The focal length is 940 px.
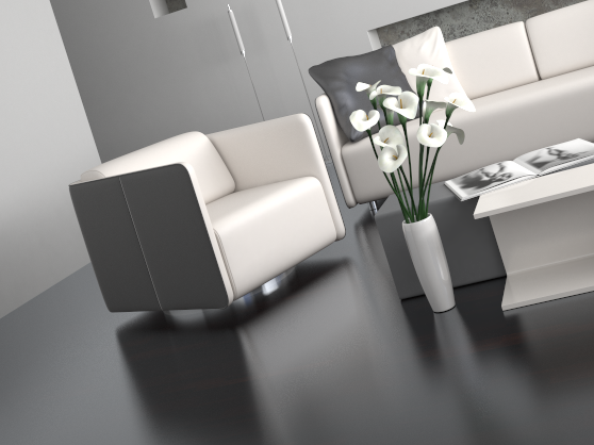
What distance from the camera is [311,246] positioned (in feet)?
13.8

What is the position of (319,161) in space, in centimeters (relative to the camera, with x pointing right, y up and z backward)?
(10, 28, -427)

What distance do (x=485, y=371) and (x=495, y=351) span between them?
4.6 inches

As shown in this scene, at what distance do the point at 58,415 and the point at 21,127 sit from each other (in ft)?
9.40

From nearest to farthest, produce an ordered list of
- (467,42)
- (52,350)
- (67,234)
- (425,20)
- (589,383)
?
(589,383), (52,350), (467,42), (67,234), (425,20)

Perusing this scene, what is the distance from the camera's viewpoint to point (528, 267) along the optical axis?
10.5 feet

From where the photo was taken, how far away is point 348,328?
3.31 m

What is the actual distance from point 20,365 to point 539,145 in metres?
2.59

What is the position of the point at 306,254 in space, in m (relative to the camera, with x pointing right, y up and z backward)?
(0.04, -0.13, -4.18)

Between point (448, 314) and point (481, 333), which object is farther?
point (448, 314)

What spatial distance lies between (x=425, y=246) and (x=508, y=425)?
91 cm

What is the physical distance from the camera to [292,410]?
9.16ft

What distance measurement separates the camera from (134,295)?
4287 millimetres

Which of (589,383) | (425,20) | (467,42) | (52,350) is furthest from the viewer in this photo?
(425,20)

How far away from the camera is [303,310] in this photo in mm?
3689

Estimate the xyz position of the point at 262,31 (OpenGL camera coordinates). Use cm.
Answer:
(-29, 152, -744)

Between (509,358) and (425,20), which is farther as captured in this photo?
(425,20)

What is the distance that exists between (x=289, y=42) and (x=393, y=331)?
182 inches

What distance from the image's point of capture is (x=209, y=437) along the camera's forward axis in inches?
111

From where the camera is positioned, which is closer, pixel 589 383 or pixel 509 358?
pixel 589 383

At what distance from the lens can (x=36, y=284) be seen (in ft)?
18.9

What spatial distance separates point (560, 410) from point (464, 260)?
1.09m

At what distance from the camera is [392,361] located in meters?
2.89
